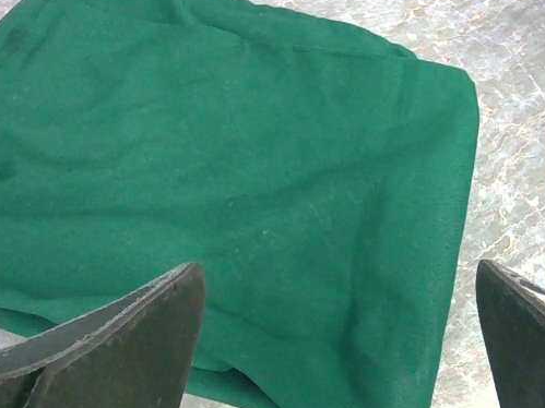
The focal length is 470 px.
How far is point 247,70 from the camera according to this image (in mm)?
368

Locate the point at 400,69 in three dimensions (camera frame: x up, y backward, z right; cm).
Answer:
(10.1, -34.4, 9.6)

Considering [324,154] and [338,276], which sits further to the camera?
[324,154]

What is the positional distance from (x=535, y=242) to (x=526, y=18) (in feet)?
0.839

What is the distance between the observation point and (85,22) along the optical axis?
0.385 meters

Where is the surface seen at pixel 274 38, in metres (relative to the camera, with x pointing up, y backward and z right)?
(0.128, -0.370, 0.003)

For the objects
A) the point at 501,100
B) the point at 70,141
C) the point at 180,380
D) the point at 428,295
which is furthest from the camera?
the point at 501,100

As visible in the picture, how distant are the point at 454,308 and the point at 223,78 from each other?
0.249 m

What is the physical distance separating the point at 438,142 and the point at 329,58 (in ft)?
0.353

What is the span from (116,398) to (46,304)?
192 millimetres

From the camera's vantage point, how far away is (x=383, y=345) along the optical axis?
0.878 ft

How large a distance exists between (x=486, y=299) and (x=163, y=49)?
321mm

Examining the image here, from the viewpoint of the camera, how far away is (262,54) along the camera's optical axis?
369 millimetres

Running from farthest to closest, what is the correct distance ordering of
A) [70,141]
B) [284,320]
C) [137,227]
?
1. [70,141]
2. [137,227]
3. [284,320]

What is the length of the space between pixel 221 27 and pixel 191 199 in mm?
138

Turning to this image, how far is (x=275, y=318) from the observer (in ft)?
0.981

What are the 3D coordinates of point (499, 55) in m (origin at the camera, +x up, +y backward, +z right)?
(0.149, -0.444, 0.226)

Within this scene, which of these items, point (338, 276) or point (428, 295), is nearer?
point (428, 295)

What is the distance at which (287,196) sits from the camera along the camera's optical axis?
33.4 centimetres

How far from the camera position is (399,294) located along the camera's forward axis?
0.278 meters

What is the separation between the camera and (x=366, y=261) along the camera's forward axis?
296 millimetres

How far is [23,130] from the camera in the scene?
35.5 centimetres

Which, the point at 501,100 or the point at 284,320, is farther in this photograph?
the point at 501,100
